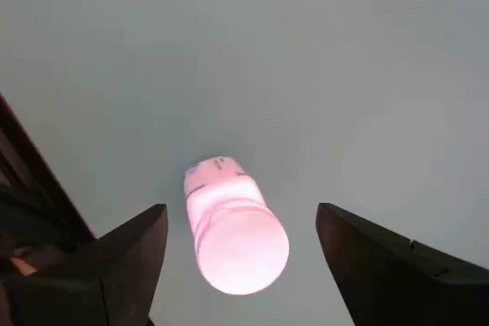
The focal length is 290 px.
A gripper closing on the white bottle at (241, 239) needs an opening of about 3.5 cm.
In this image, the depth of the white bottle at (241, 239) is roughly 12.7 cm.
